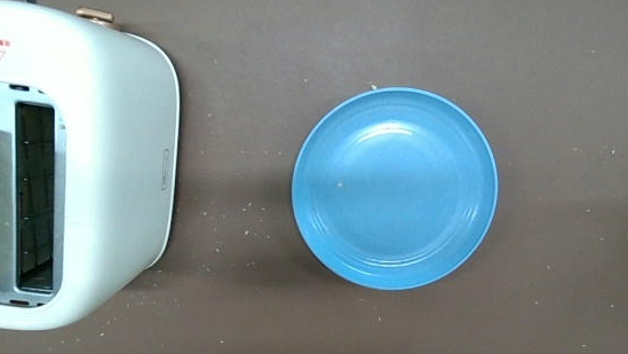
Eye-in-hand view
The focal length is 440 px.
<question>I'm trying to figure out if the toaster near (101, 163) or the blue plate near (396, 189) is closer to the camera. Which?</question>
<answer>The toaster.</answer>
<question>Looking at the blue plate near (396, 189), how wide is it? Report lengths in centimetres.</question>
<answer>Roughly 19.9 cm.</answer>
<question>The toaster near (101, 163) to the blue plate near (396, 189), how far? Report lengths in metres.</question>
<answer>Roughly 0.270 m.</answer>
